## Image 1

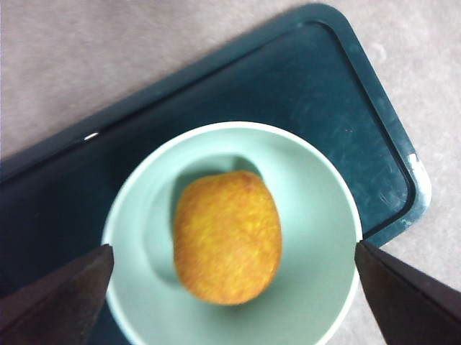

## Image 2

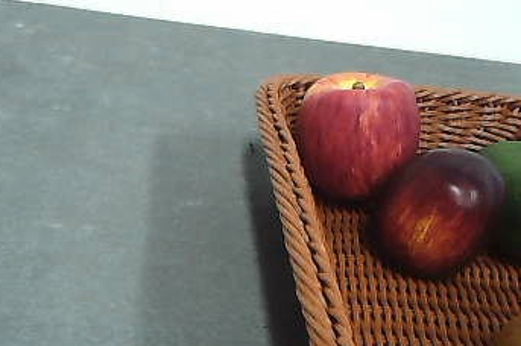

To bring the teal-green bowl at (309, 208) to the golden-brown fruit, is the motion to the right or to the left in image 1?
left

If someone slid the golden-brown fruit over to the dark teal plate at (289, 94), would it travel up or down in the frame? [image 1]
up

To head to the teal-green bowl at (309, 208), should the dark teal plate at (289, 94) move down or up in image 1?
down

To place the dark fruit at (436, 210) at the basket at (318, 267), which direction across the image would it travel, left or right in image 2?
left

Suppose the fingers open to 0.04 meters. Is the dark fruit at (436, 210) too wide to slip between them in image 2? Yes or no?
Yes

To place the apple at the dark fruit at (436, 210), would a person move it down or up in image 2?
down

